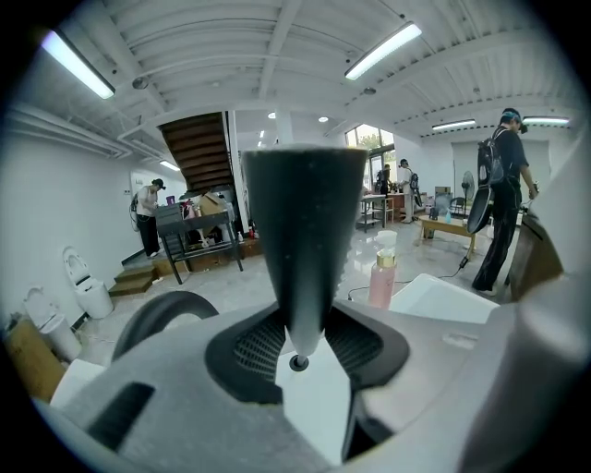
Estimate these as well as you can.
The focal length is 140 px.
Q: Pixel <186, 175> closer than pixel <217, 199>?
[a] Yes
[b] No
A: [b] No
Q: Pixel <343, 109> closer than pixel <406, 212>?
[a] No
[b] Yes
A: [b] Yes
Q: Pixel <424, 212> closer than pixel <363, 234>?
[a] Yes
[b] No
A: [b] No
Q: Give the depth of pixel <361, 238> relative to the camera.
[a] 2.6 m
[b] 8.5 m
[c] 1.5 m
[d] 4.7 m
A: [a] 2.6 m
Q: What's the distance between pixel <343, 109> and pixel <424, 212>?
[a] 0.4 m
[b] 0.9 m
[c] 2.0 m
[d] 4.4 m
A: [d] 4.4 m
